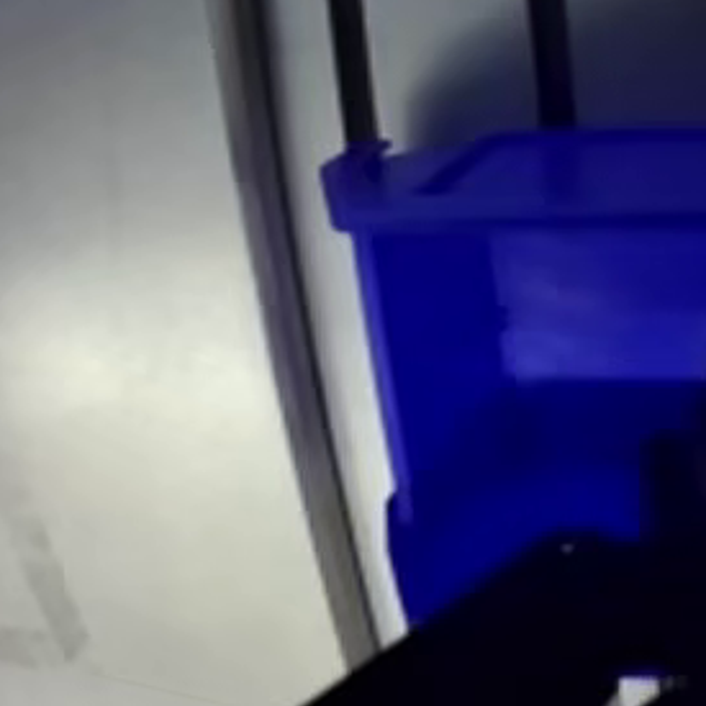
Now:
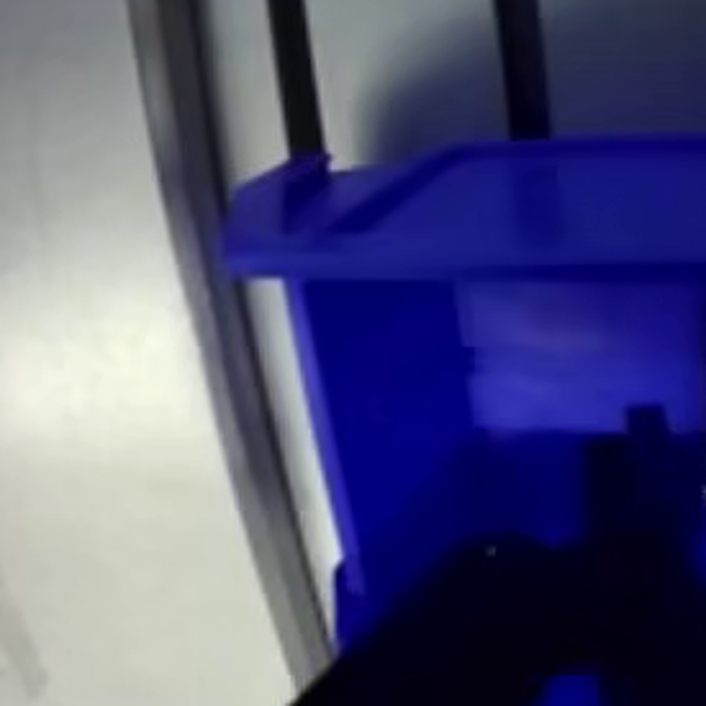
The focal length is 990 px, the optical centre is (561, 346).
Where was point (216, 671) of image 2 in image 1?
[258, 616]
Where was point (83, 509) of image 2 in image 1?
[136, 468]
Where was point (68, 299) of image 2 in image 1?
[134, 272]
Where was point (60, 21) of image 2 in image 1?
[138, 23]
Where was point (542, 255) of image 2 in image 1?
[603, 209]
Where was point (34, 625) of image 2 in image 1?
[77, 585]
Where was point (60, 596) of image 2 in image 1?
[106, 555]
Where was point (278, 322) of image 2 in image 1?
[329, 289]
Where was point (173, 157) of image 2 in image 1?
[242, 143]
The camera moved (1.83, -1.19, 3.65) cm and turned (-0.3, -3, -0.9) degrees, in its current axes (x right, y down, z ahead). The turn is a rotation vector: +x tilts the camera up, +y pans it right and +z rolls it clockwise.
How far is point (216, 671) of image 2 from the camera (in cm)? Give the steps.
In image 1: (258, 616)
Lens distortion: too large to triangulate
Estimated depth ≈ 26.5 cm
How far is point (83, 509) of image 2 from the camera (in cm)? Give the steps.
In image 1: (136, 468)
Lens distortion: too large to triangulate
Estimated depth ≈ 25.0 cm
